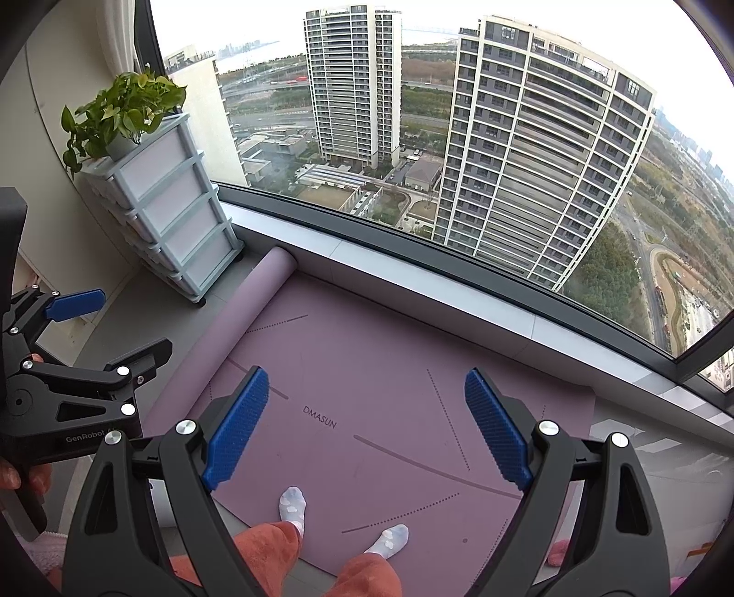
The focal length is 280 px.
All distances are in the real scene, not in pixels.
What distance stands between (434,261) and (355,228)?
1.120 feet

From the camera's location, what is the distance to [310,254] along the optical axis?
1091 millimetres

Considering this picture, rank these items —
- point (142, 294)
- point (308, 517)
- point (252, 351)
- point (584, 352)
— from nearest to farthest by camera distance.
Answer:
point (308, 517) < point (584, 352) < point (252, 351) < point (142, 294)

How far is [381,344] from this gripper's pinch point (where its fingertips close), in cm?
91.4

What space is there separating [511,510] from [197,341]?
1.276 metres

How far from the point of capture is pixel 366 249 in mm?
1064

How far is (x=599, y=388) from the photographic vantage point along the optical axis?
80.3 cm

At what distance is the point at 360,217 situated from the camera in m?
1.117

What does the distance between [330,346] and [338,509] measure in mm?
594

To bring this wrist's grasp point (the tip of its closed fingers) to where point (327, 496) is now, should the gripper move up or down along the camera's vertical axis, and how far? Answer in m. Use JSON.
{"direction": "down", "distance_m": 0.602}

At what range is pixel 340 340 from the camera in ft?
3.424

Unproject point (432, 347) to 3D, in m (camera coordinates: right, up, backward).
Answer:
(0.242, -0.189, -1.015)

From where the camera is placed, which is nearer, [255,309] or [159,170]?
[159,170]

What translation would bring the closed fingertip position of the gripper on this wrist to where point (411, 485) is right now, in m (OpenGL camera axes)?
(0.139, -0.566, -0.613)

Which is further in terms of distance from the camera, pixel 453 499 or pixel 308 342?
pixel 308 342

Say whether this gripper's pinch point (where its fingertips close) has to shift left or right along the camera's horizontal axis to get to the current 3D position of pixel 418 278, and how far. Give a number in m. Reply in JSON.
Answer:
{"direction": "right", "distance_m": 0.179}

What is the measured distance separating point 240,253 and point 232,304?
0.418 meters

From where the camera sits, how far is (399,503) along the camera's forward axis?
71.0 centimetres

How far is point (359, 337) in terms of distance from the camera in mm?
1049

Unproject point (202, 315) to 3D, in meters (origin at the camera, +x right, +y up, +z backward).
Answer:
(-0.756, -0.088, -1.132)

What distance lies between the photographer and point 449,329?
1025mm

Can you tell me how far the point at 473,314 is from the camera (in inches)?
35.09

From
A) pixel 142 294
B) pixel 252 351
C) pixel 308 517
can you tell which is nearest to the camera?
pixel 308 517

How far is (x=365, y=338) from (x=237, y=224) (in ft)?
2.612

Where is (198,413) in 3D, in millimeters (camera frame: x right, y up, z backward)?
(-647, -450, -868)

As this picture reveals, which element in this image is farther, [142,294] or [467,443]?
[142,294]

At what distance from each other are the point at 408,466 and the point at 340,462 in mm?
223
